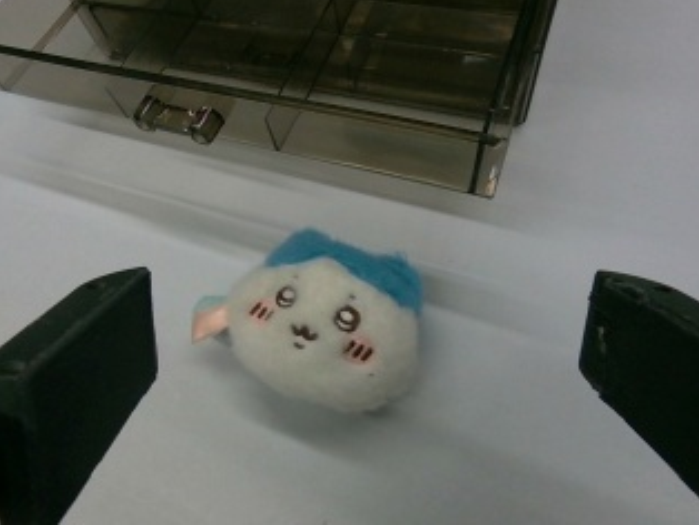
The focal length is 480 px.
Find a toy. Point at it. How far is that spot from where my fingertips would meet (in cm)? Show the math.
Where the fingertips would meet: pixel (362, 294), depth ≈ 11.2 cm
Toy: pixel (326, 325), depth ≈ 14.2 cm
Ahead = object depth − fingertip depth = 14.2 − 11.2 = 3.0 cm
Right of the fingertips ≈ -0.8 cm
Down from the fingertips ≈ 1.1 cm
Total distance = √(ahead² + right² + down²) = √(3.0² + (-0.8)² + 1.1²) = 3.3 cm
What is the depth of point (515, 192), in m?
0.20
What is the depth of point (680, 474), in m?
0.07
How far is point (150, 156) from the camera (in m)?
0.24
